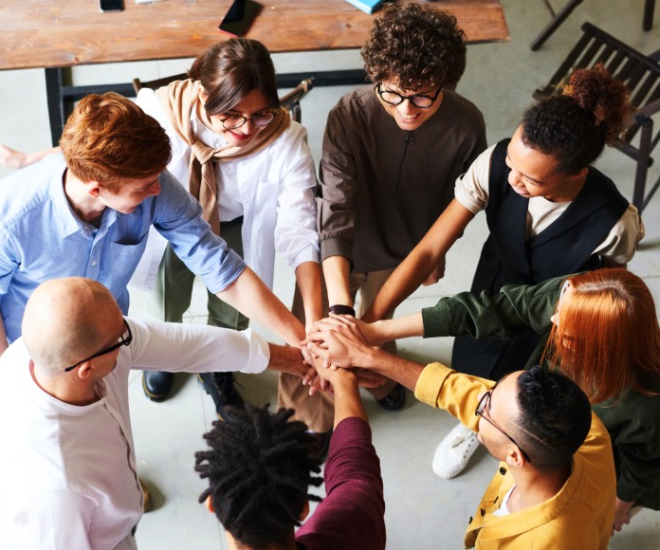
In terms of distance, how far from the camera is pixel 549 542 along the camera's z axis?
5.31ft

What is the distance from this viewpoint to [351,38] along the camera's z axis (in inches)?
126

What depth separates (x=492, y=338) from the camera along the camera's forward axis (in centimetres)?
250

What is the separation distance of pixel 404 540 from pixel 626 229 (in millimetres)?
1365

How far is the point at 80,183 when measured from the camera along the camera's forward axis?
1885mm

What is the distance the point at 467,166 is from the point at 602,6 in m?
3.03

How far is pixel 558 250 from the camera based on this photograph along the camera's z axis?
2143mm

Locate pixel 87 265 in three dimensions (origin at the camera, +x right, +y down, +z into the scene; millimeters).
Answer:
(-668, -25, 2066)

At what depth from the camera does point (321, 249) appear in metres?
2.38

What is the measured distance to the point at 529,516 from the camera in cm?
165

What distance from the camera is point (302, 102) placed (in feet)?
13.8

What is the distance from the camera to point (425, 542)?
2.69m

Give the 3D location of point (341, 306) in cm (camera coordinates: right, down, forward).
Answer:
(4, 10, 237)

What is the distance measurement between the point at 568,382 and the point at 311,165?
44.1 inches

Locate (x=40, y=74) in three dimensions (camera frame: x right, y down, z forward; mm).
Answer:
(-1616, -1119, 4180)

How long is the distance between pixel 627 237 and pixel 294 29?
181 centimetres

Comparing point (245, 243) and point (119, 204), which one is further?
point (245, 243)

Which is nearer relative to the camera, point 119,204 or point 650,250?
point 119,204

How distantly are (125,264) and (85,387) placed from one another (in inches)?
20.9

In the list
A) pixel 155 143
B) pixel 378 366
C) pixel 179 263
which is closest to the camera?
pixel 155 143

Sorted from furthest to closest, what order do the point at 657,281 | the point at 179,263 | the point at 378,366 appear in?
the point at 657,281
the point at 179,263
the point at 378,366

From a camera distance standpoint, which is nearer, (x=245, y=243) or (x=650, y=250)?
(x=245, y=243)

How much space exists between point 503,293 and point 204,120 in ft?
3.34
